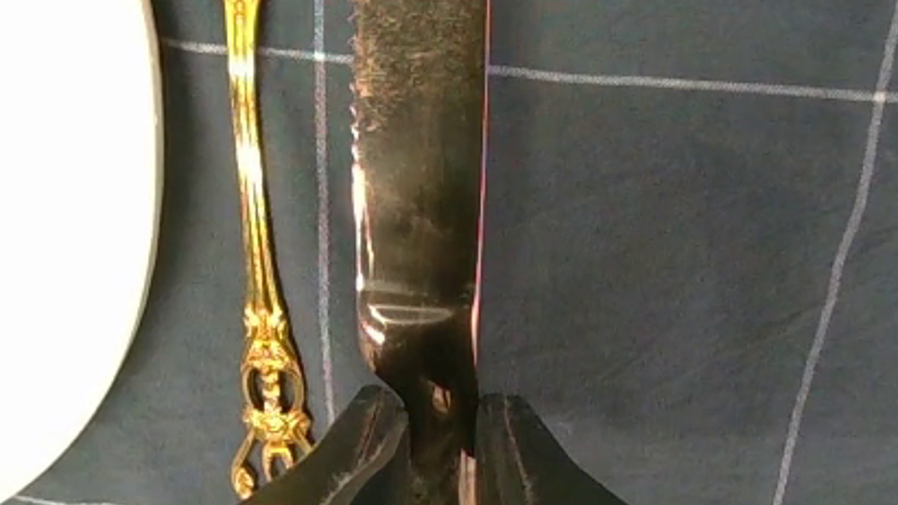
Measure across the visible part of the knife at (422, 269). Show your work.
Actual size ~ 1.9 cm
Endpoints: (356, 268), (476, 270)
Size in pixels = sqrt((476 - 356)**2 + (270 - 268)**2) = 120 px
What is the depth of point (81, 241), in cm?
14.8
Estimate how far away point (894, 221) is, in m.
0.14
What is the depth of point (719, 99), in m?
0.13
